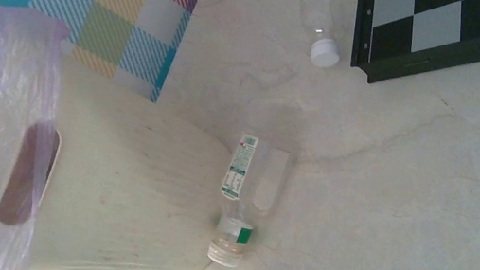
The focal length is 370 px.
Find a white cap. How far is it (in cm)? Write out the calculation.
Position in the image: (325, 49)
Opposite edges: (321, 39), (327, 67)
Size in the image = √((327 - 321)² + (67 - 39)²) = 29 px
True size ≈ 3.2 cm
Distance from the camera = focal length × true size / size in the image = 370 × 3.2 / 29 = 40.8 cm
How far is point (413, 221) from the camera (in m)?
0.333
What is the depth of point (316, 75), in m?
0.460
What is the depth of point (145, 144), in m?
0.385
